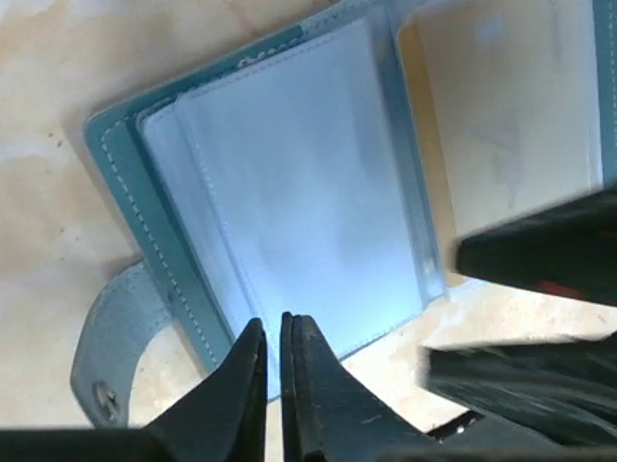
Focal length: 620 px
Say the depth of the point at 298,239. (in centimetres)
17.8 centimetres.
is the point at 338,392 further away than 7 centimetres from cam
Yes.
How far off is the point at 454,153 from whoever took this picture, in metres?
0.192 metres.
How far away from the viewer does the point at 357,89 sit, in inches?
6.6 inches.
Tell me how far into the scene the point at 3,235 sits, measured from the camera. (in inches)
5.7 inches.
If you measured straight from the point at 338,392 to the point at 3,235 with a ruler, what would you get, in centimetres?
9.5 centimetres.
